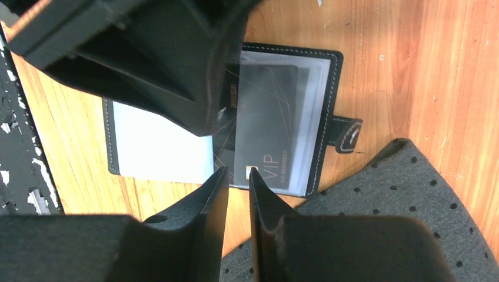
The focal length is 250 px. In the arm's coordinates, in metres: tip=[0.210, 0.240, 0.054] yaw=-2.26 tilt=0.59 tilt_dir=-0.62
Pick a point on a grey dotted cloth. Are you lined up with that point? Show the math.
Grey dotted cloth: at (403, 198)
Where the gripper would land: (240, 156)
Offset right in the image ~ 0.110 m
Offset up in the image ~ -0.023 m
Image right, in the arm's axes = (cos(yaw), sin(yaw)) = (cos(-2.26), sin(-2.26)) = (-0.636, -0.772)
Image up, in the arm's axes = (-sin(yaw), cos(yaw)) = (0.772, -0.636)
Move = offset right * image right + offset up * image up = 0.110 * (-0.636, -0.772) + (-0.023) * (0.772, -0.636) = (-0.088, -0.070) m
Target = tip + move = (0.210, 0.240) + (-0.088, -0.070) = (0.122, 0.170) m
Length of the move = sqrt((-0.088)**2 + (-0.070)**2) = 0.112 m
Lined up (within 0.02 m)? 0.112 >= 0.02, so no
